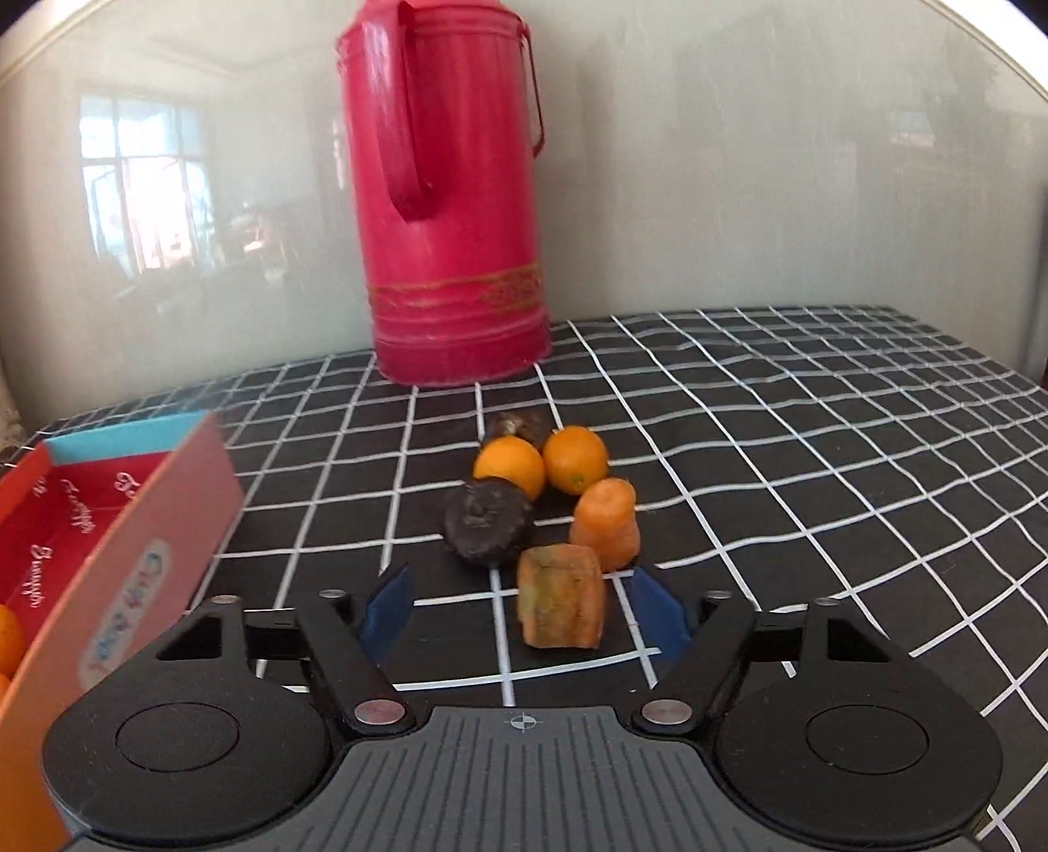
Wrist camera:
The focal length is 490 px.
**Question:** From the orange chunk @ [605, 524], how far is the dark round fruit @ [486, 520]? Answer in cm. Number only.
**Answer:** 4.4

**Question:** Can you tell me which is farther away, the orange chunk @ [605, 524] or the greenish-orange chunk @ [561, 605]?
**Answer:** orange chunk

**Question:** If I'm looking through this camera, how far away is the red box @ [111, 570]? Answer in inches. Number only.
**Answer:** 4.9

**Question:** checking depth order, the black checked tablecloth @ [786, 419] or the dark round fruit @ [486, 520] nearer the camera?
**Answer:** dark round fruit

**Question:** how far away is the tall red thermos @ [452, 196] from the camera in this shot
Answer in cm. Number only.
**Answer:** 28.3

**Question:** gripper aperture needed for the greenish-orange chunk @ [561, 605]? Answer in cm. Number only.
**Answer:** 2.8

